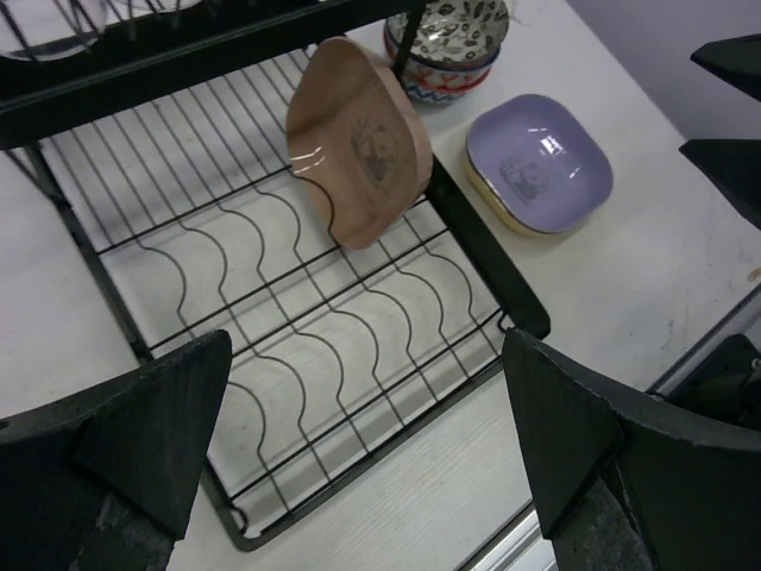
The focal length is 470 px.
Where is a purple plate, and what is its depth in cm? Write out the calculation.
Position in the image: (532, 151)
Edges: (497, 107), (584, 217)
Size in the image = √((584 − 497)² + (217 − 107)²) = 140 px
True size ≈ 14.6 cm
Depth = focal length × true size / size in the image = 470 × 14.6 / 140 = 49.0 cm
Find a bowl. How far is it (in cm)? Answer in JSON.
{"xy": [460, 32], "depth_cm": 48.4}
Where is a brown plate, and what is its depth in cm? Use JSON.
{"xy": [358, 139], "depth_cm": 38.2}
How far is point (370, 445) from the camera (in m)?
0.384
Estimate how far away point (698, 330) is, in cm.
49.4
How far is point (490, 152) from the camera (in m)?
0.491
